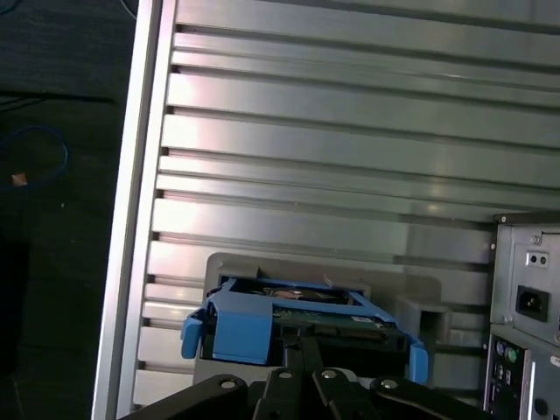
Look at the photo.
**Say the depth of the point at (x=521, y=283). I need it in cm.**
about 30.0 cm

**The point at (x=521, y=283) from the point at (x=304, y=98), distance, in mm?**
about 256 mm

